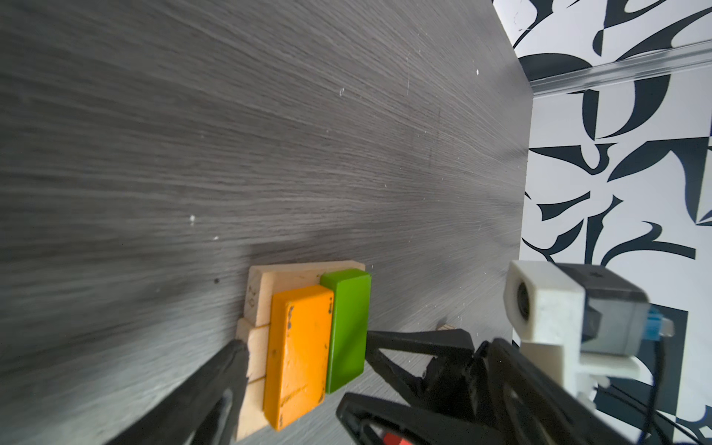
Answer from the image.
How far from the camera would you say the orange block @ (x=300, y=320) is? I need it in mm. 122 mm
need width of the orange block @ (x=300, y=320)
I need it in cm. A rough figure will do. 3 cm
